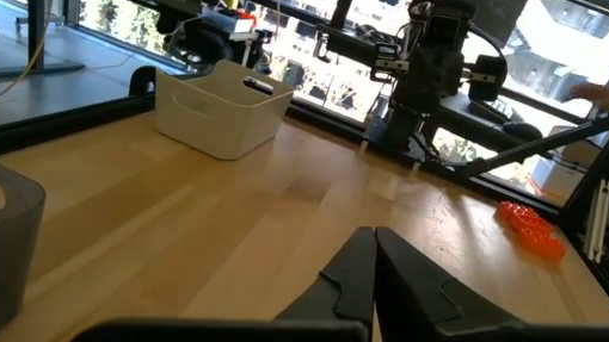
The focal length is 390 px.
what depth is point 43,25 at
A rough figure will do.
269 centimeters
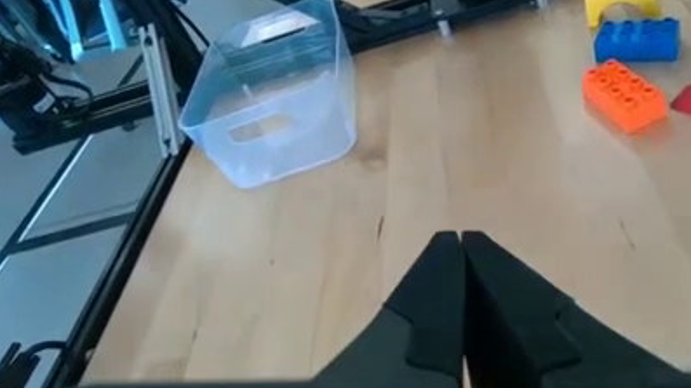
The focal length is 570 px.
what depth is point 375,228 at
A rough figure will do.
43 centimeters
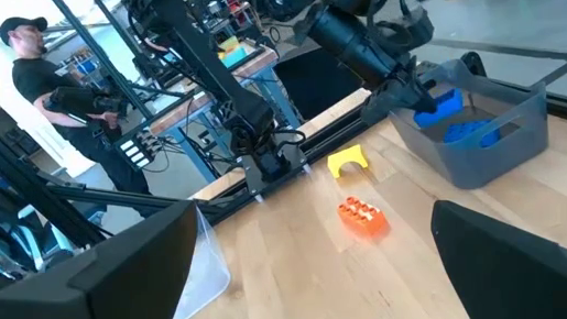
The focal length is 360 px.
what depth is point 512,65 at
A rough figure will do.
221 centimeters
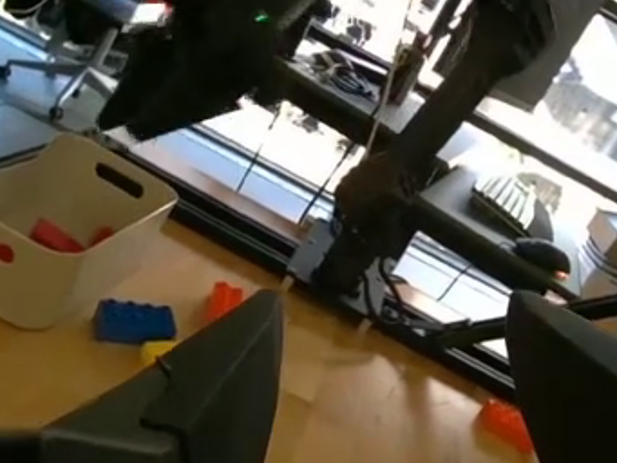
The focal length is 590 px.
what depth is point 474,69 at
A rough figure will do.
64 centimeters
